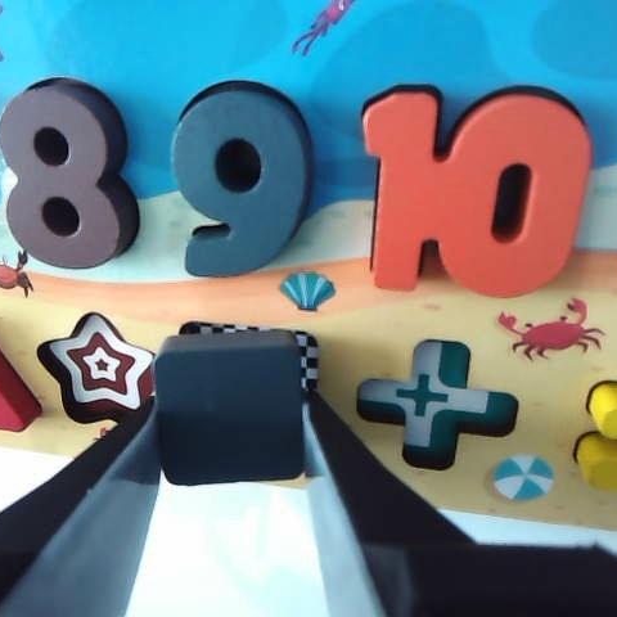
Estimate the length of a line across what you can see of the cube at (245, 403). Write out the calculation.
Physical size: about 3.1 cm
Opposite edges: (154, 403), (304, 403)
Size in the image = 304 - 154 = 150 px
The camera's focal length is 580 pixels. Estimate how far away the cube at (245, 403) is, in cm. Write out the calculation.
Depth = focal length * physical size / size in the image = 580 * 3.1 / 150 = 12.0 cm
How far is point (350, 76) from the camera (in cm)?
11.0
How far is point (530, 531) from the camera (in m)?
0.146
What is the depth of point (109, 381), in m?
0.155
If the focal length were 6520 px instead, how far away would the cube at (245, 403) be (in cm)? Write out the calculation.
Depth = focal length * physical size / size in the image = 6520 * 3.1 / 150 = 134.7 cm
